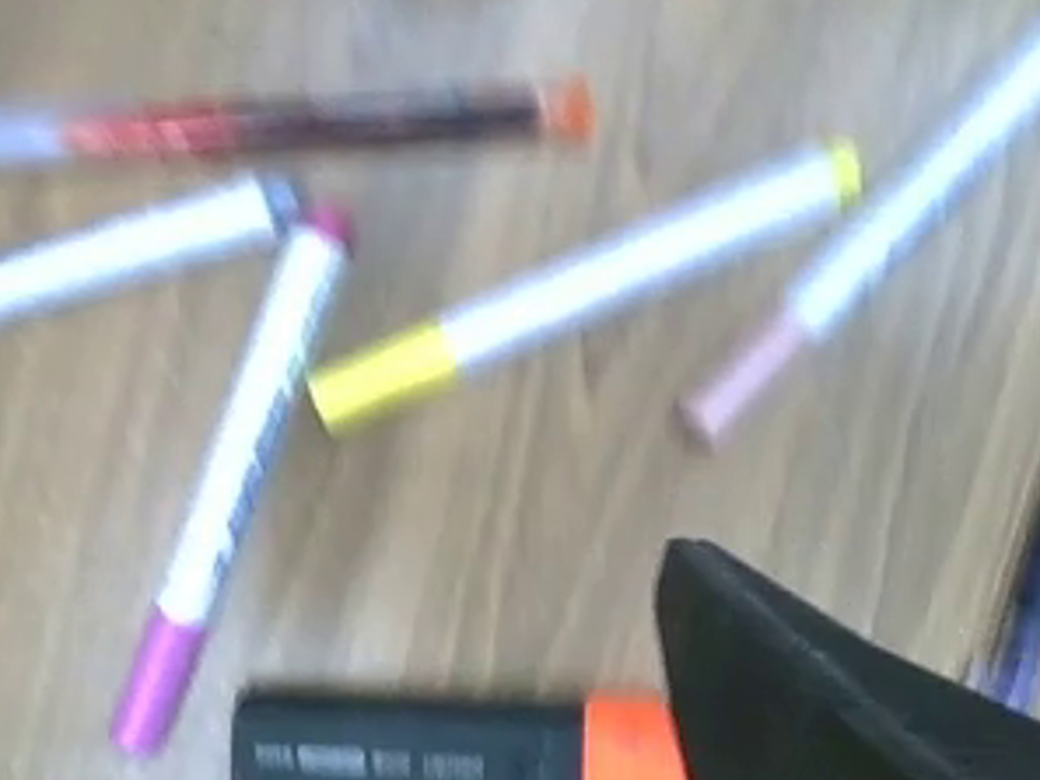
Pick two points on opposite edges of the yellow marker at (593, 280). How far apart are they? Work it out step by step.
Physical span ≈ 12.4 cm
Edges: (317, 405), (860, 161)
Span in the image = √((860 − 317)² + (405 − 161)²) = 595 px
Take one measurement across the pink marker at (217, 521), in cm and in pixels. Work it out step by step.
Physical span ≈ 12.3 cm
Edges: (133, 754), (331, 208)
Span in the image = √((331 − 133)² + (754 − 208)²) = 581 px
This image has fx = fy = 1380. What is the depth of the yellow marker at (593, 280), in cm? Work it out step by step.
Depth = focal length × physical span / span in the image = 1380 × 12.4 / 595 = 28.8 cm
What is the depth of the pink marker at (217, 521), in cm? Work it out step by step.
Depth = focal length × physical span / span in the image = 1380 × 12.3 / 581 = 29.2 cm
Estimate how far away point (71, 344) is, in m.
0.303
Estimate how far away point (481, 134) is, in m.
0.295
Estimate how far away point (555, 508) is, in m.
0.294
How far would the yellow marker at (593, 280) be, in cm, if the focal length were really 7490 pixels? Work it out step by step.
Depth = focal length × physical span / span in the image = 7490 × 12.4 / 595 = 156.1 cm
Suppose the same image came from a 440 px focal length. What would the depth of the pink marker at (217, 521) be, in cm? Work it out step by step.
Depth = focal length × physical span / span in the image = 440 × 12.3 / 581 = 9.3 cm
